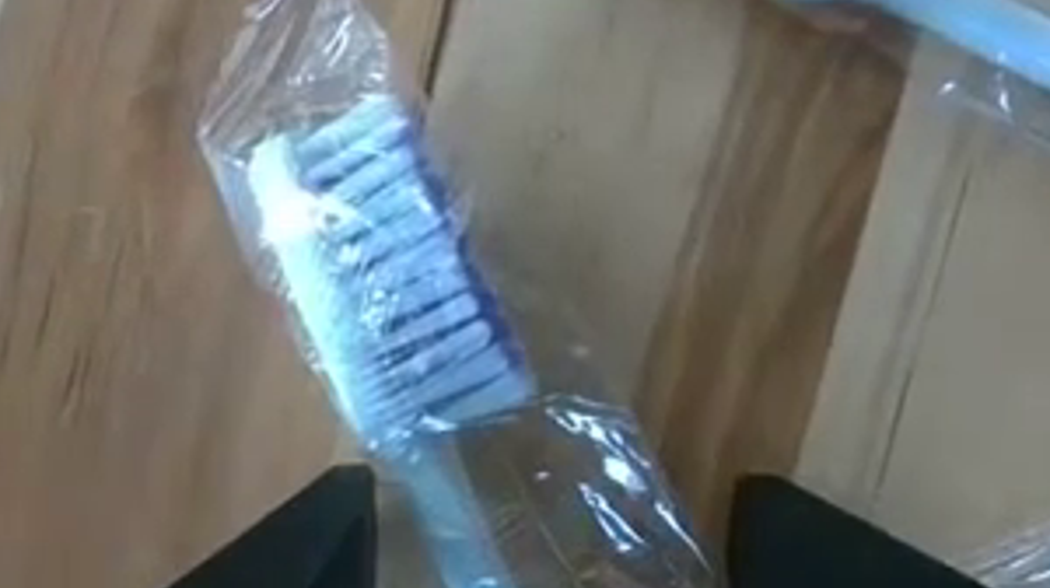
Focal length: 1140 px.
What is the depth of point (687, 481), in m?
0.11
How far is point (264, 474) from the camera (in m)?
0.11
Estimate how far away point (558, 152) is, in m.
0.11
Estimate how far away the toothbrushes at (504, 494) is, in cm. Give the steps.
Physical span ≈ 2.3 cm
Edges: (426, 540), (628, 421)
Span in the image = √((628 − 426)² + (540 − 421)²) = 234 px
Distance from the camera = focal length × physical span / span in the image = 1140 × 2.3 / 234 = 11.2 cm
